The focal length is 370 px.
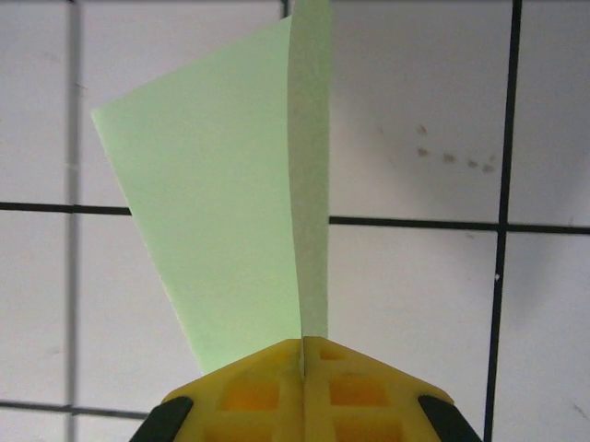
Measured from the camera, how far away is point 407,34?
0.520 feet

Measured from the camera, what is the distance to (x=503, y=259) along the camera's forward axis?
160 millimetres

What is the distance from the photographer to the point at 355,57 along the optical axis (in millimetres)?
161

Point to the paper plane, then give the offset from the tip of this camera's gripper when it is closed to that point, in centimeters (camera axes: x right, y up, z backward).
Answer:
(221,230), offset (-3.5, 3.2, -7.4)

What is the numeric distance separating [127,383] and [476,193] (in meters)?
0.186

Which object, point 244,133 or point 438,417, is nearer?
point 438,417

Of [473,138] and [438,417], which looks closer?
[438,417]

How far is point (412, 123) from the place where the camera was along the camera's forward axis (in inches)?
6.31

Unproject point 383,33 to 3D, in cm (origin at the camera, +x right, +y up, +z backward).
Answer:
(3.9, 8.4, -15.9)

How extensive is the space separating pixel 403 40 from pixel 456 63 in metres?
0.025

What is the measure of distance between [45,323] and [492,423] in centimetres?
21.8

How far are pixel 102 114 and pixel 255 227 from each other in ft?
0.298

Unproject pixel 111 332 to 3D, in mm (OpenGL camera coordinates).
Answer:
(-89, -53, -176)

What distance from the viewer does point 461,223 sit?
0.161 metres

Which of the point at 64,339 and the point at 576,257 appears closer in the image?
the point at 576,257

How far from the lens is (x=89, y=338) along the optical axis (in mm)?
177

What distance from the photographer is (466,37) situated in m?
0.157

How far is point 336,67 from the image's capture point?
0.530ft
